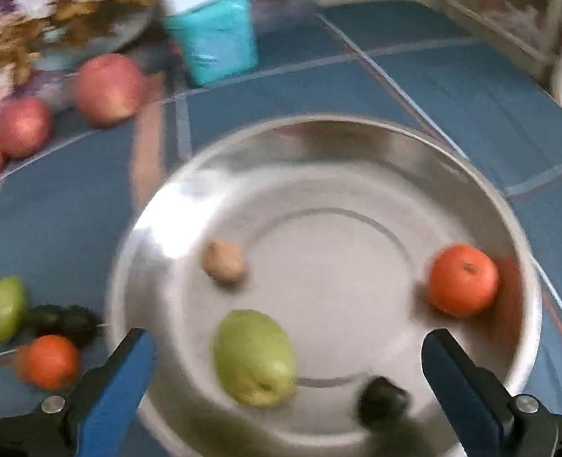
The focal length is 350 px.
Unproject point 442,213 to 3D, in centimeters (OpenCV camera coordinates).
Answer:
(10.5, -1.0, 20.6)

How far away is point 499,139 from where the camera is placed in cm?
25.0

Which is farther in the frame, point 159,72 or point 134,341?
point 159,72

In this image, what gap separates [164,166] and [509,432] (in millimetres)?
272

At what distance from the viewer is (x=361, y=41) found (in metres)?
0.361

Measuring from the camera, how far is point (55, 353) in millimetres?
163

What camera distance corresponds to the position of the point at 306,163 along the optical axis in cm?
24.4

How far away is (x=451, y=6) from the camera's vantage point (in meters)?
0.439

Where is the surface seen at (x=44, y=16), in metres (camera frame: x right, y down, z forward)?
(-0.282, -0.253, 0.278)

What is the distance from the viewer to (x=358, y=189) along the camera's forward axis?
0.766 feet

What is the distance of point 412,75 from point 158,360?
0.337m

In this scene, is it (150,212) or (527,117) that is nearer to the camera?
(150,212)

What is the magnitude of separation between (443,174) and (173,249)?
0.181 meters

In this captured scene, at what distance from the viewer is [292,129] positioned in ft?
0.773

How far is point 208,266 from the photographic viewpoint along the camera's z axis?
0.200 m

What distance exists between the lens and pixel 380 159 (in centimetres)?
22.9

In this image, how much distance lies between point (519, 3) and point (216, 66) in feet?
1.575

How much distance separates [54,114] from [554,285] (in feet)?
1.811

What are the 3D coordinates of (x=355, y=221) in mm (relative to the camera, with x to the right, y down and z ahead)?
(49, -4, 222)

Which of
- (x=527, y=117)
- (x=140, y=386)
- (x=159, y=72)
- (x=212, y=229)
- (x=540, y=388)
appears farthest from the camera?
(x=159, y=72)

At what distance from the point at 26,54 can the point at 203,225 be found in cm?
34.8

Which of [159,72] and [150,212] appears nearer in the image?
[150,212]

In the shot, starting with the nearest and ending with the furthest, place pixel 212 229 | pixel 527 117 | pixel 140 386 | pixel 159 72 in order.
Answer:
pixel 140 386 < pixel 212 229 < pixel 527 117 < pixel 159 72
